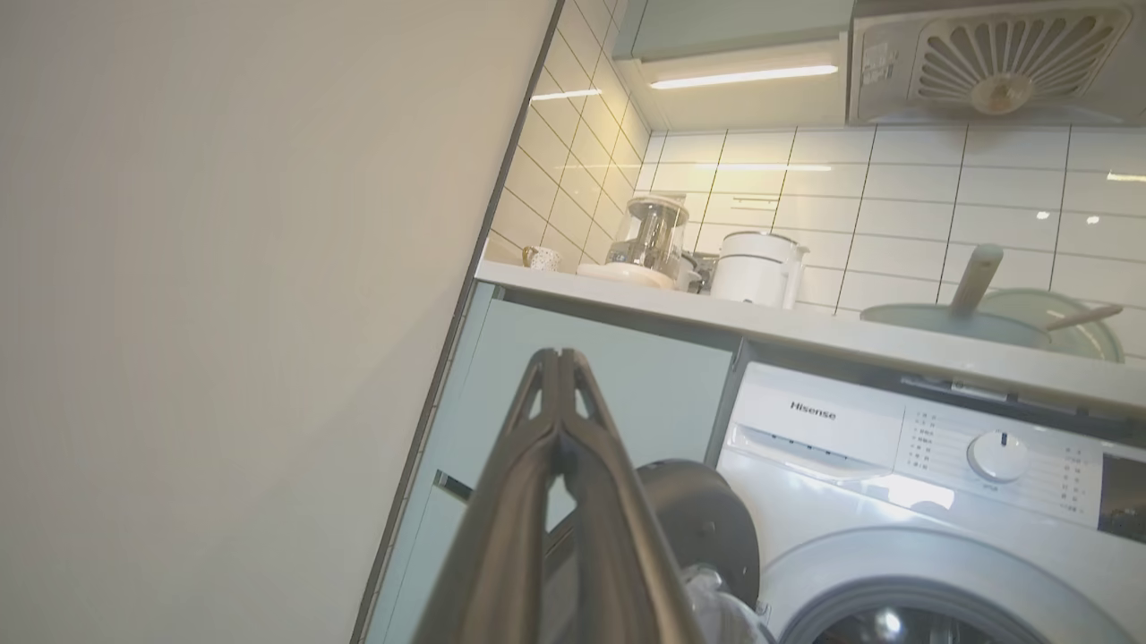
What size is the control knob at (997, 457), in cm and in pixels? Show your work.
Physical size ≈ 6.0 cm
Edges: (968, 457), (1027, 457)
Apparent size = 1027 − 968 = 59 px
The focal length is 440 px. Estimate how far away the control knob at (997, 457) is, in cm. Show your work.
Depth = focal length × physical size ÷ apparent size = 440 × 6.0 ÷ 59 = 44.7 cm
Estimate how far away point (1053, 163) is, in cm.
82.6
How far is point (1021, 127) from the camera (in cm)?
87.1
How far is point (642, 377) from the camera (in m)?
0.69
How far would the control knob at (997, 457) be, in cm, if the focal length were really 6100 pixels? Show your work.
Depth = focal length × physical size ÷ apparent size = 6100 × 6.0 ÷ 59 = 620.3 cm
